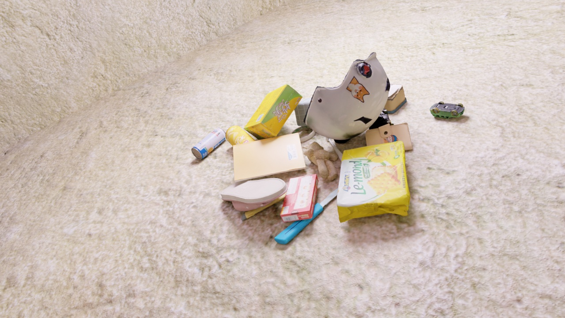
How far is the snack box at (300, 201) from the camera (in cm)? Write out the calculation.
Edges: (306, 175), (295, 221)
True span across the line of sight ≈ 11.8 cm
Span in pixels = √((306 - 295)² + (221 - 175)²) = 47 px
Focal length ≈ 410 px
Distance from the camera = focal length × true span / span in pixels = 410 × 11.8 / 47 = 102.9 cm
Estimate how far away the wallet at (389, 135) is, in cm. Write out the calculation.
Edges: (365, 139), (410, 136)
True span across the line of sight ≈ 12.0 cm
Span in pixels = √((410 - 365)² + (139 - 136)²) = 45 px
Distance from the camera = focal length × true span / span in pixels = 410 × 12.0 / 45 = 109.3 cm
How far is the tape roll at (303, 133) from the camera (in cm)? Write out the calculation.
Edges: (298, 127), (310, 139)
True span across the line of sight ≈ 5.4 cm
Span in pixels = √((310 - 298)² + (139 - 127)²) = 17 px
Distance from the camera = focal length × true span / span in pixels = 410 × 5.4 / 17 = 130.2 cm
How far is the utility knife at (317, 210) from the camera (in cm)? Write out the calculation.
Edges: (276, 241), (337, 190)
True span across the line of sight ≈ 19.2 cm
Span in pixels = √((337 - 276)² + (241 - 190)²) = 80 px
Distance from the camera = focal length × true span / span in pixels = 410 × 19.2 / 80 = 98.4 cm
